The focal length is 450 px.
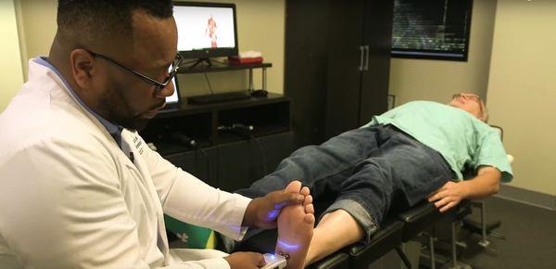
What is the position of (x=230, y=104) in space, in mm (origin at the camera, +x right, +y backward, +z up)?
(-275, -2580, 174)

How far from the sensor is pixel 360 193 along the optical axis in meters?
1.49

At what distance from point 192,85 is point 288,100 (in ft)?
2.04

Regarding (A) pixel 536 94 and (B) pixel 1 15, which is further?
(A) pixel 536 94

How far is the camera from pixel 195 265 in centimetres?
87

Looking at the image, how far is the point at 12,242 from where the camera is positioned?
2.12 feet

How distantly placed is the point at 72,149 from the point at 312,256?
760 millimetres

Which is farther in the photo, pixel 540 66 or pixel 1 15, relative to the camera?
pixel 540 66

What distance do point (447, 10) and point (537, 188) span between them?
1.53 meters

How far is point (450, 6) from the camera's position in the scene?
357cm

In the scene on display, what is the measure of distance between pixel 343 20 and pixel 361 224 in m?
2.14

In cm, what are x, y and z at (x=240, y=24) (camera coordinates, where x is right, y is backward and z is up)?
(-25, -301, 74)

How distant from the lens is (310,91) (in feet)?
10.9

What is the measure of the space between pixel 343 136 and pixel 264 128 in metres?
1.02

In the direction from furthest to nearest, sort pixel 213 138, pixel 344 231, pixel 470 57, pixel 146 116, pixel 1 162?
pixel 470 57 > pixel 213 138 > pixel 344 231 > pixel 146 116 > pixel 1 162

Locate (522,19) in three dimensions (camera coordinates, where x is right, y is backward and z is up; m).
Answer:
(1.57, -2.88, 0.74)

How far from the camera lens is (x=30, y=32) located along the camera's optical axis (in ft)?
7.29

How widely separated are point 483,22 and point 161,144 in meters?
2.50

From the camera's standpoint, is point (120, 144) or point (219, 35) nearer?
point (120, 144)

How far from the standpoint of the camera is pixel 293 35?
328 centimetres

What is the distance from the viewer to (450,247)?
227 centimetres

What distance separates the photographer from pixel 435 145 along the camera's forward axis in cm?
195

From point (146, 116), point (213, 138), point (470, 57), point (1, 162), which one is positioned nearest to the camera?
point (1, 162)
